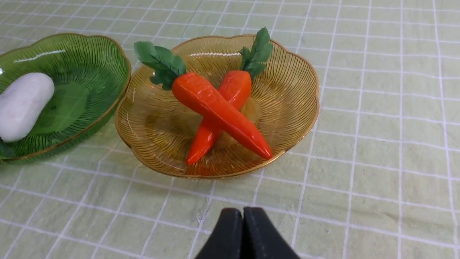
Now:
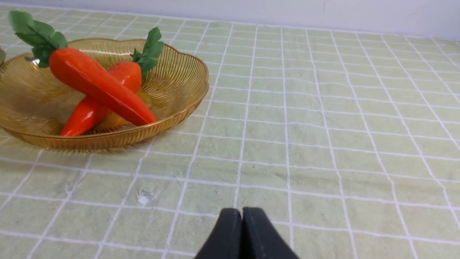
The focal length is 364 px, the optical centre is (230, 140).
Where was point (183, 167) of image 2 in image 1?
[295, 200]
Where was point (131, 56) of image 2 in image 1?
[241, 56]
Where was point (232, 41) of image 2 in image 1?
[343, 11]
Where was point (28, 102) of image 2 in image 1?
[155, 115]
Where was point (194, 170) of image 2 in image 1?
[305, 204]
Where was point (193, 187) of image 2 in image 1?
[305, 223]
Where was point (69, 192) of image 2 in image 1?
[200, 220]
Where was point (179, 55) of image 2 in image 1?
[287, 55]
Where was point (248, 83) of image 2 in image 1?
[360, 81]
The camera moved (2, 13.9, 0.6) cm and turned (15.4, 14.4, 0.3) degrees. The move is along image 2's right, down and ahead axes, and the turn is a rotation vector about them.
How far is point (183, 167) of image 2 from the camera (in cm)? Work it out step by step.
Match in image 1: (295, 200)
Lens distortion: small
Without the rotation = (295, 200) rotated by (-15.4, -14.4, -0.3) degrees = (204, 307)
Shift in y = 307 - 167 = 140 px
Pixels from centre = 307 - 140 = 167 px
Depth = (focal length * move down - pixels from centre * move ahead) / shift = (364 * 13.9 - 167 * 0.6) / 140 = (5059.6 - 100.2) / 140 = 4959.4 / 140 = 35.4 cm
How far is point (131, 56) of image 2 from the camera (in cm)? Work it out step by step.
Match in image 1: (241, 56)
Lens distortion: small
Without the rotation = (241, 56) rotated by (-15.4, -14.4, -0.3) degrees = (148, 155)
Shift in y = 155 - 56 = 99 px
Pixels from centre = 155 - 140 = 15 px
Depth = (focal length * move down - pixels from centre * move ahead) / shift = (364 * 13.9 - 15 * 0.6) / 99 = (5059.6 - 9) / 99 = 5050.6 / 99 = 51.0 cm
